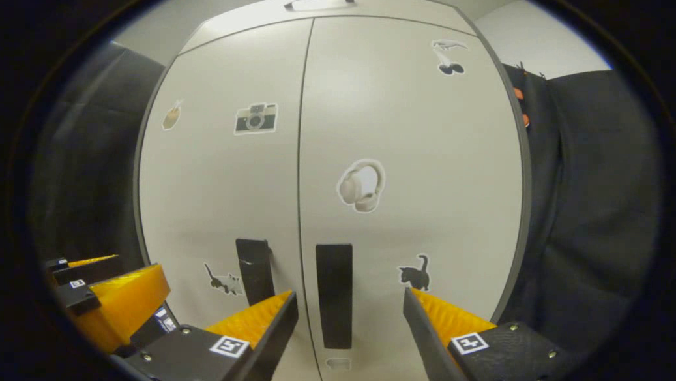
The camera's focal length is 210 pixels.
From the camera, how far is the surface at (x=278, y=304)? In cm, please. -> 11.7
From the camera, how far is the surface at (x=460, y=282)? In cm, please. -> 16.0
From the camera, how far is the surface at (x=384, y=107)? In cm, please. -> 16.6
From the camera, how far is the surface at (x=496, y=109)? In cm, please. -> 16.2
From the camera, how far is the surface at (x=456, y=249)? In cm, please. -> 16.1
